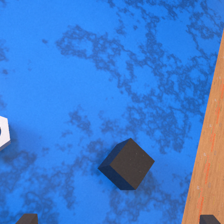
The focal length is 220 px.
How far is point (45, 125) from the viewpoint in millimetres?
261

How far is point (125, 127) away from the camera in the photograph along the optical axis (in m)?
0.30

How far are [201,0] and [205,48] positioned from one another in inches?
4.71

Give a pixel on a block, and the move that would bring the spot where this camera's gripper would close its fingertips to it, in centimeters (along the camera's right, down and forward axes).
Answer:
(126, 165), offset (1.2, -1.0, 10.4)

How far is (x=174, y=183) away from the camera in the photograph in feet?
0.98

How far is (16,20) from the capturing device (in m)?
0.29

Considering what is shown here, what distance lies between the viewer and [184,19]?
415mm

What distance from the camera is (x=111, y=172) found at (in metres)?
0.24

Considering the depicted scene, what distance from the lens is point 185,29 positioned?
0.41 meters

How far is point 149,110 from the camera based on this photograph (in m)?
0.32

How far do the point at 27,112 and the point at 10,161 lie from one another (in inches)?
2.20

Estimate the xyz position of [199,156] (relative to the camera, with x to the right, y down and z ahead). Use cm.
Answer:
(57.7, 29.2, 145.6)

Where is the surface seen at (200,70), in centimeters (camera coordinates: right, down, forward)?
(15.6, -7.4, 38.8)

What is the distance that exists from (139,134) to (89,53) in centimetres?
13.2

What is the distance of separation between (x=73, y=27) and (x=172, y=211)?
0.927 feet
